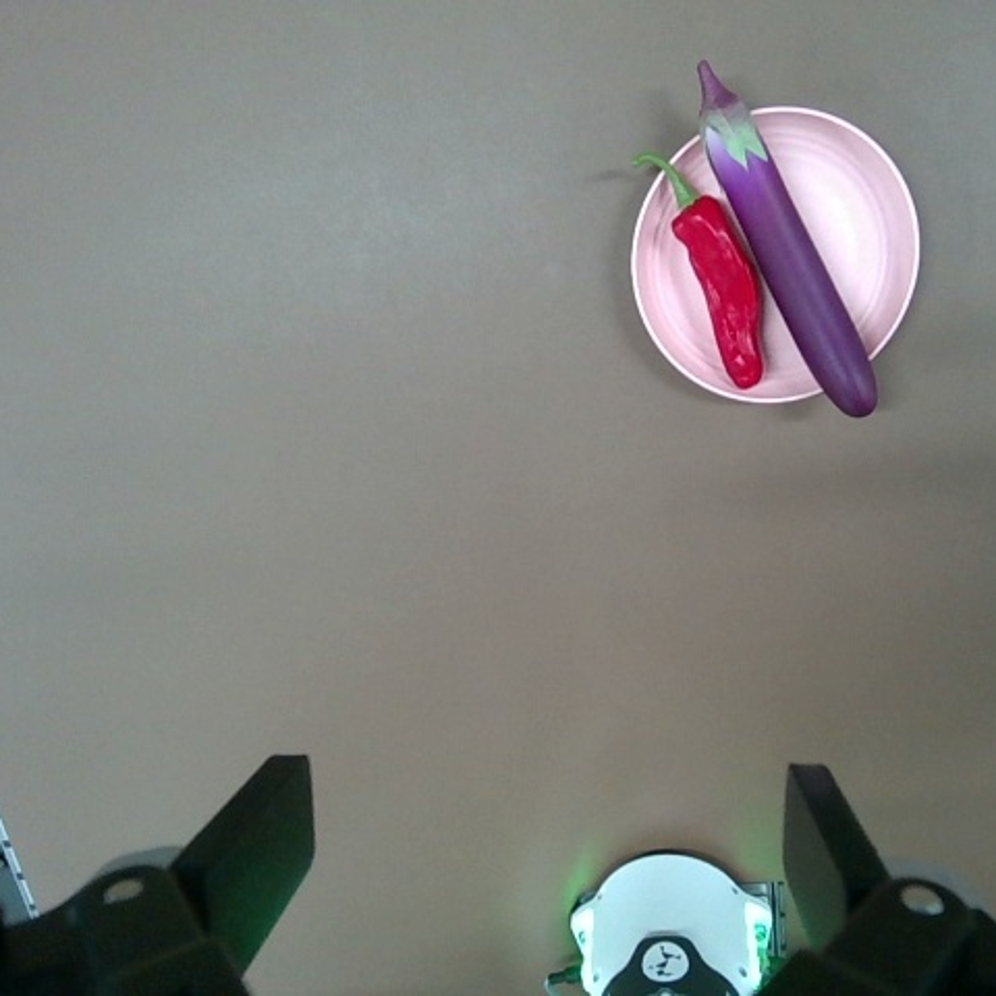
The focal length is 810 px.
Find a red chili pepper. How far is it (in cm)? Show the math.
Position in the image: (721, 260)
Endpoints: (674, 167), (763, 371)
Apparent size = √((763 - 674)² + (371 - 167)²) = 223 px
Physical size ≈ 15.2 cm
Distance from the camera = focal length · physical size / apparent size = 810 · 15.2 / 223 = 55.2 cm
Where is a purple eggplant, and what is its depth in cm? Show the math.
Position in the image: (793, 270)
Endpoints: (699, 79), (864, 414)
Apparent size = √((864 - 699)² + (414 - 79)²) = 373 px
Physical size ≈ 24.4 cm
Distance from the camera = focal length · physical size / apparent size = 810 · 24.4 / 373 = 53.0 cm
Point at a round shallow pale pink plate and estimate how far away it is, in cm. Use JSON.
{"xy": [849, 191], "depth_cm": 55.9}
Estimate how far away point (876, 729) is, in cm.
68.6
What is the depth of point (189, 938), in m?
0.091
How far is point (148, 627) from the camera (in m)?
0.709
